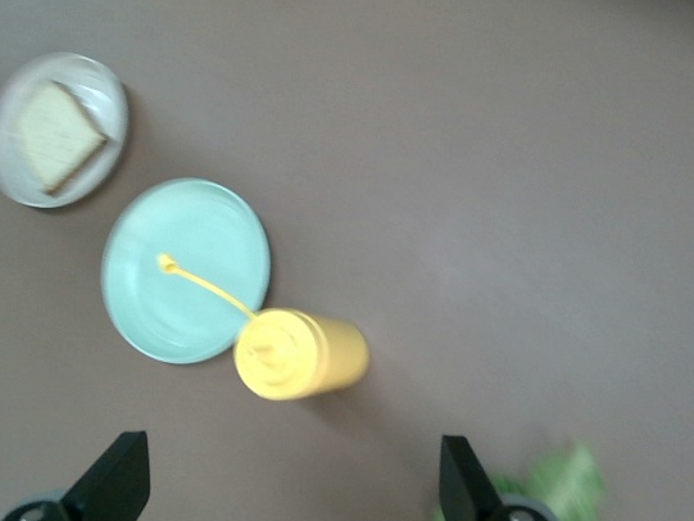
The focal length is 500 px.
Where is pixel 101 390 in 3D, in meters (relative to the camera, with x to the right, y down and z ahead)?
(-0.282, 0.150, 0.558)

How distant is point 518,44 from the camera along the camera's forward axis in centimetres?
50.6

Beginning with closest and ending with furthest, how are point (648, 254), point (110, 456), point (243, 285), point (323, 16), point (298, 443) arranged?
point (110, 456)
point (648, 254)
point (298, 443)
point (243, 285)
point (323, 16)

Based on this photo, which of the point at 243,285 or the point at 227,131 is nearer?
the point at 243,285

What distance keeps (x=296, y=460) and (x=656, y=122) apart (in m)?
0.467

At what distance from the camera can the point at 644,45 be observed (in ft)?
1.560

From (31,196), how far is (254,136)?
0.992ft

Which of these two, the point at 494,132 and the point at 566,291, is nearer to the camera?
the point at 566,291

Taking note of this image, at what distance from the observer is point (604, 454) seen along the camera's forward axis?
427mm

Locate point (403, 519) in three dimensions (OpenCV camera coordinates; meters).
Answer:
(0.052, 0.240, 0.457)

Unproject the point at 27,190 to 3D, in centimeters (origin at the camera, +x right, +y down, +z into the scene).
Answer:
(-40.6, -8.9, 61.5)

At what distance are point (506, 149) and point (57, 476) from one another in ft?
1.999

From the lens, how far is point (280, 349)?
331 mm

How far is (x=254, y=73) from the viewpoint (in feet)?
1.892

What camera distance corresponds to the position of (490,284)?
18.65 inches

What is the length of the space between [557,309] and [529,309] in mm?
24

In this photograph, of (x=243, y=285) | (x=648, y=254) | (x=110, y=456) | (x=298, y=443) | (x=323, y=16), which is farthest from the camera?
(x=323, y=16)

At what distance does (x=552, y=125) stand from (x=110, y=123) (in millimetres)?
503

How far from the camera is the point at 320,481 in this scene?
1.578ft

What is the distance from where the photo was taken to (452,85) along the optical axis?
0.516m

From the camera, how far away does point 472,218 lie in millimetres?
488

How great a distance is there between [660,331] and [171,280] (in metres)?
0.484

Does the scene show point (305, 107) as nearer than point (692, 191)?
No
